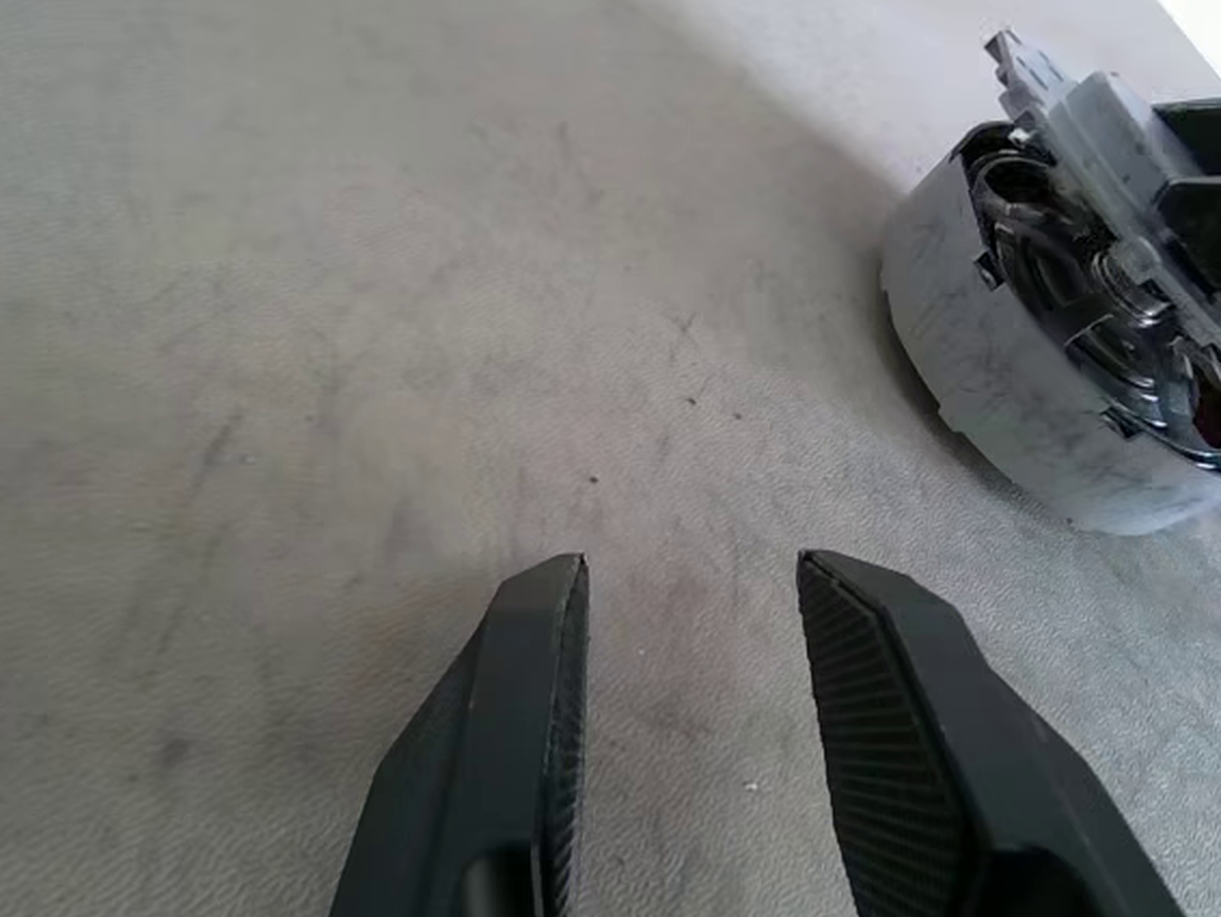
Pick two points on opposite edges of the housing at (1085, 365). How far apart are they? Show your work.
Real size ≈ 9.0 cm
Edges: (1085, 74), (1085, 527)
Size in the image = 527 − 74 = 453 px
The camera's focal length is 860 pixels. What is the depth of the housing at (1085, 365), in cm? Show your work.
Distance = focal length × real size ÷ size in the image = 860 × 9.0 ÷ 453 = 17.1 cm
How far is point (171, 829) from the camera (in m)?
0.080
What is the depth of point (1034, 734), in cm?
6.6
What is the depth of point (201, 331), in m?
0.107
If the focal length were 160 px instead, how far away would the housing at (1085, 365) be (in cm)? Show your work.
Distance = focal length × real size ÷ size in the image = 160 × 9.0 ÷ 453 = 3.2 cm
